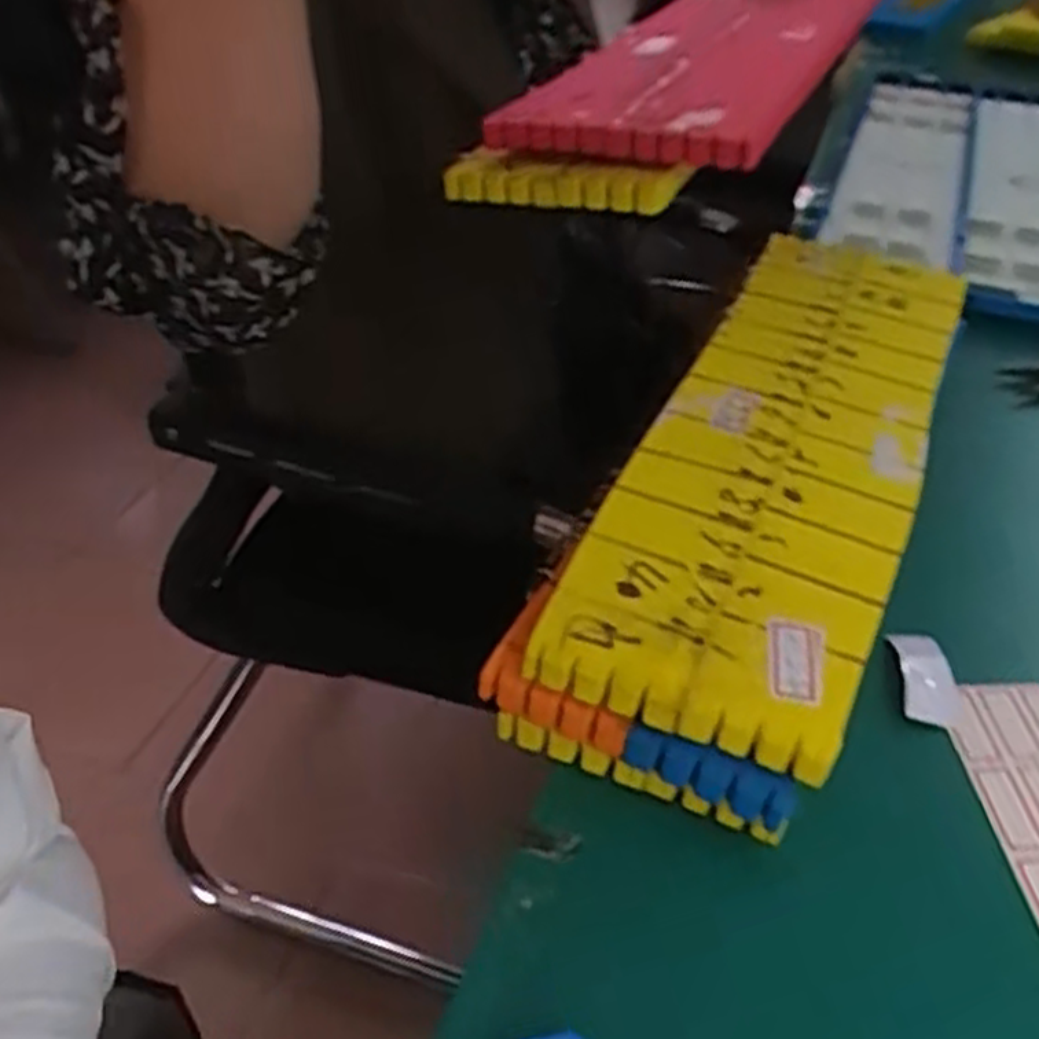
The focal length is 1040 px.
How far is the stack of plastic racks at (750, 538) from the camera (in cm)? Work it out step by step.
Endpoints: (842, 247), (631, 789)
True size ~ 24.4 cm
Size in the image = sqrt((842 - 631)**2 + (789 - 247)**2) = 582 px
Depth = focal length * true size / size in the image = 1040 * 24.4 / 582 = 43.6 cm
